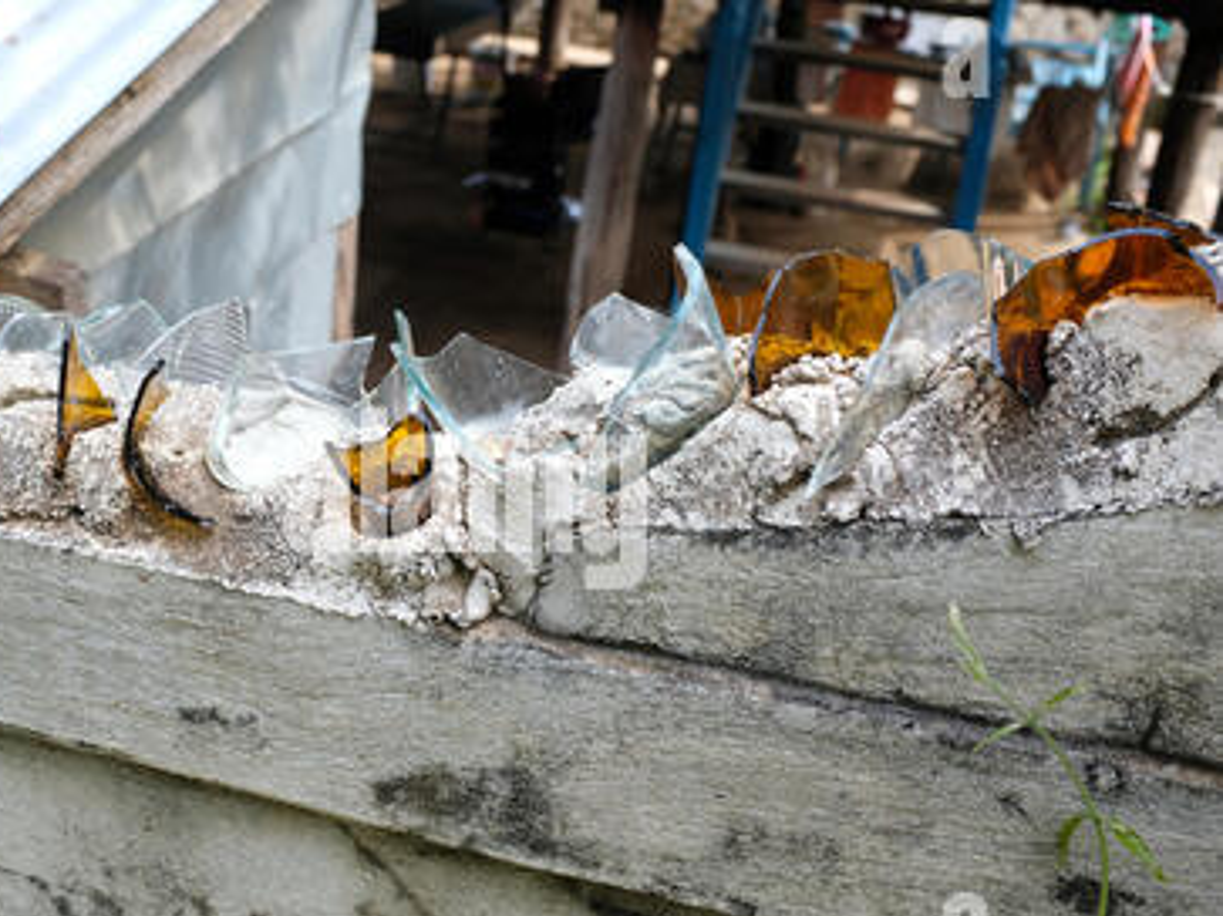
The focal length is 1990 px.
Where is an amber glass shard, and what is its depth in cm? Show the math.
Pixel: (139, 456)
Endpoints: (139, 385), (166, 516)
Span in pixels = √((166 - 139)² + (516 - 385)²) = 134 px
Real span ≈ 6.2 cm
Depth = focal length × real span / span in pixels = 1990 × 6.2 / 134 = 92.1 cm
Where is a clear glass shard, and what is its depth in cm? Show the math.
Pixel: (665, 378)
Endpoints: (611, 489), (705, 274)
Span in pixels = √((705 - 611)² + (489 - 274)²) = 235 px
Real span ≈ 10.4 cm
Depth = focal length × real span / span in pixels = 1990 × 10.4 / 235 = 88.1 cm
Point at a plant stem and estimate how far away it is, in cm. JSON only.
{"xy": [1103, 860], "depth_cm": 82.2}
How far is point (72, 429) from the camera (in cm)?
93.7
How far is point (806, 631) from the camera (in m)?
0.849
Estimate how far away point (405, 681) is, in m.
0.896
